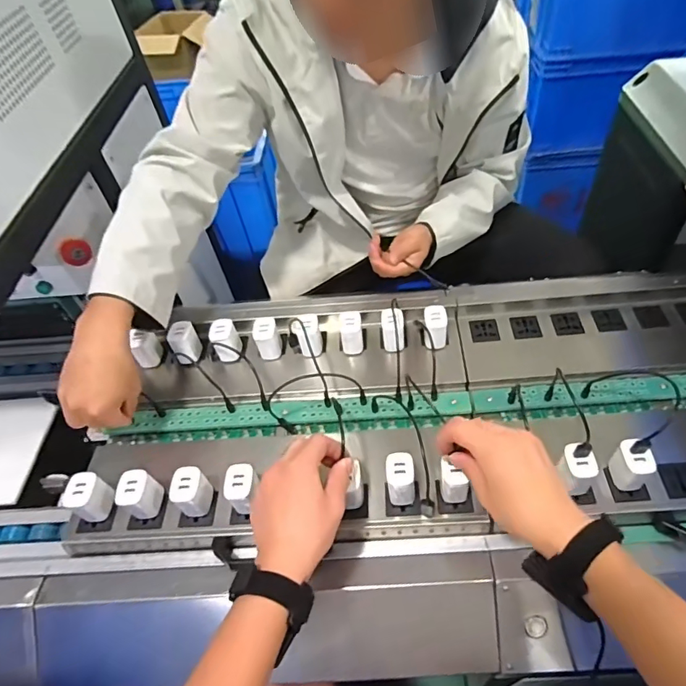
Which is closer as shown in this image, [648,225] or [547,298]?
[547,298]

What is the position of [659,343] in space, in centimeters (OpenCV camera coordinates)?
(44.5, 0.2, 62.6)

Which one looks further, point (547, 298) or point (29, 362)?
point (29, 362)

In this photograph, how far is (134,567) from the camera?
52.8 centimetres

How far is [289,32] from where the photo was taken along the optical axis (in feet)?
2.159

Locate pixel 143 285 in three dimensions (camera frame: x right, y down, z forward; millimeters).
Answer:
(-235, -66, 593)

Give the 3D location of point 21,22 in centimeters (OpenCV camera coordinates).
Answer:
(-37.6, -37.5, 62.9)

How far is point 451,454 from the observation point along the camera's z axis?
484 millimetres

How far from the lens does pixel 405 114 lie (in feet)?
2.477

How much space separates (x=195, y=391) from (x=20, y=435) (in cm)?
28.9

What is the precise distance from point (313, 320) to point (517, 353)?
291mm

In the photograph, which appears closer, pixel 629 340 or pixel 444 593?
pixel 444 593

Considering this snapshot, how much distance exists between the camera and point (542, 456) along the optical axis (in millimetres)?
408

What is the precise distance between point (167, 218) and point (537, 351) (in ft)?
1.719

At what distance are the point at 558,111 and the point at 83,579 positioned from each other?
1625 mm

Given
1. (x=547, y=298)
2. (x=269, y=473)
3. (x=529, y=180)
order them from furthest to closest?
(x=529, y=180)
(x=547, y=298)
(x=269, y=473)

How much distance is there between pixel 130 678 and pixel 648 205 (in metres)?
1.012

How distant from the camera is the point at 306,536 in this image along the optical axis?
41.2 centimetres

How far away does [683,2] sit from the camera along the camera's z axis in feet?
3.885

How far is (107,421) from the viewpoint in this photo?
22.22 inches

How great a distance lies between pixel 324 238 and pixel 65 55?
0.454 metres

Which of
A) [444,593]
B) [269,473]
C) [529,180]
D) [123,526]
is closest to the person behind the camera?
[269,473]

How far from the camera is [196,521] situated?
54.3 cm
